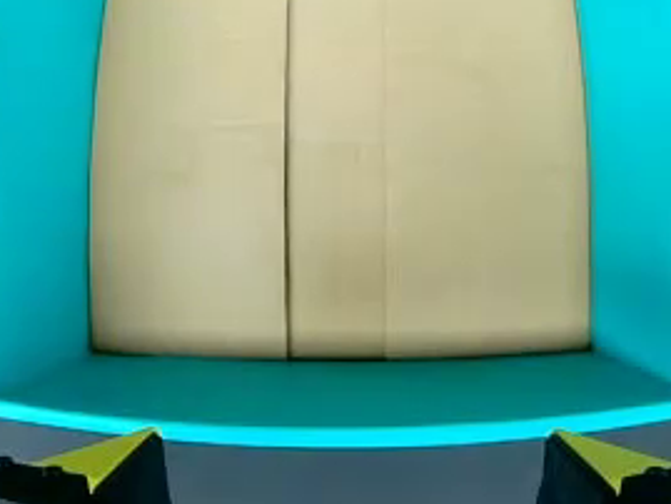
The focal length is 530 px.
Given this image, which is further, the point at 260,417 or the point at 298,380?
the point at 298,380

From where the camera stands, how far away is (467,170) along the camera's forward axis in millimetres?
338

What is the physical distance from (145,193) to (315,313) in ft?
0.464

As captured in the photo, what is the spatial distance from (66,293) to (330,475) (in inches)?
8.60

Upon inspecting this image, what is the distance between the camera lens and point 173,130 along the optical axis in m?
0.343

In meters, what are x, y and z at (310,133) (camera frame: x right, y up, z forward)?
(-0.017, 0.078, 0.341)

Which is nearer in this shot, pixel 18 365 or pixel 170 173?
pixel 18 365

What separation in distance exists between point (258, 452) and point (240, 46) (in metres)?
0.282

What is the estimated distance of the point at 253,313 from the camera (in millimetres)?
342

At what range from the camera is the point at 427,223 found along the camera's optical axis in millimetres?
339

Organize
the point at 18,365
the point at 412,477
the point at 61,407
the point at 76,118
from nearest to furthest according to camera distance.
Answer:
the point at 61,407, the point at 18,365, the point at 76,118, the point at 412,477

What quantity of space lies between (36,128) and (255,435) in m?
0.219

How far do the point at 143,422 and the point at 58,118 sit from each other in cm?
20.4

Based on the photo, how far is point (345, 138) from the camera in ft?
1.116

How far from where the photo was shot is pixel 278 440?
210mm

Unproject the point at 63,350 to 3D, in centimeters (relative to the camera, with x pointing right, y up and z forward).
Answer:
(-17.7, -6.4, 30.7)

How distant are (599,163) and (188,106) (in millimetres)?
282

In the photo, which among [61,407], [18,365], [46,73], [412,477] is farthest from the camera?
[412,477]

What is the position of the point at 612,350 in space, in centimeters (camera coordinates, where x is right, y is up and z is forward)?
(17.8, -6.5, 30.4)

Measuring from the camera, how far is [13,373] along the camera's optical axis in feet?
0.818

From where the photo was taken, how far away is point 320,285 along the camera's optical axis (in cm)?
34.2

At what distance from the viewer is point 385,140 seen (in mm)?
339
